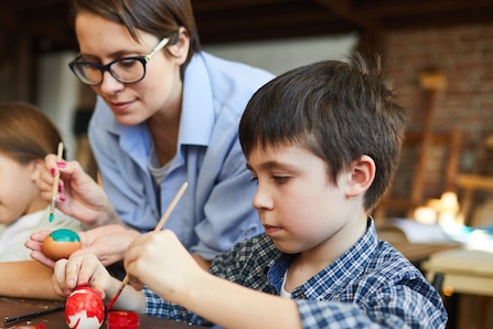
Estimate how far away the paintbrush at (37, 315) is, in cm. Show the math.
Opposite edges: (3, 322), (64, 308)
True span across the line of sight ≈ 11.6 cm
Apparent span = √((64 - 3)² + (322 - 308)²) = 63 px
Focal length ≈ 630 px
Distance = focal length × true span / apparent span = 630 × 11.6 / 63 = 116.0 cm
